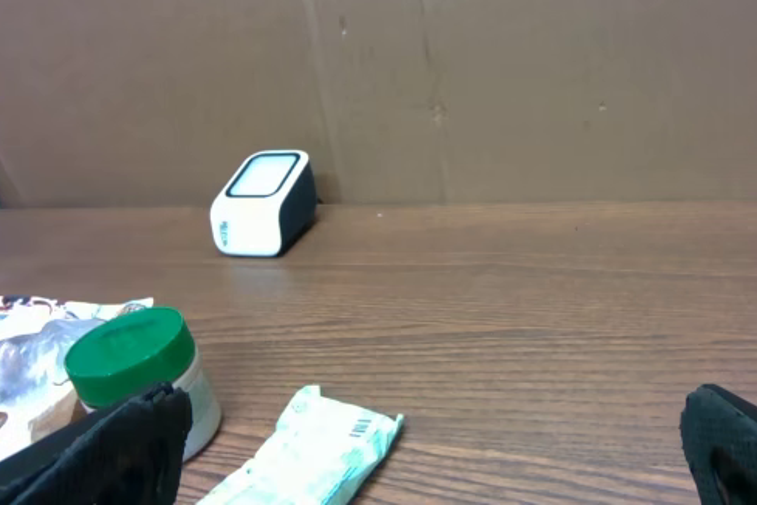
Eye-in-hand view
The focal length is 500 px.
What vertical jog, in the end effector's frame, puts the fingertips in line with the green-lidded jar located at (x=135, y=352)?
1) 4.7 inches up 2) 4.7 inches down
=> 2
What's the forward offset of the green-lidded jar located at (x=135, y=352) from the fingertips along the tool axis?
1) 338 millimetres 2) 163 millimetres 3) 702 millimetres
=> 2
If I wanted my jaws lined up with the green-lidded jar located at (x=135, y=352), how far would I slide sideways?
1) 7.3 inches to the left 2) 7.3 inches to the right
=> 1
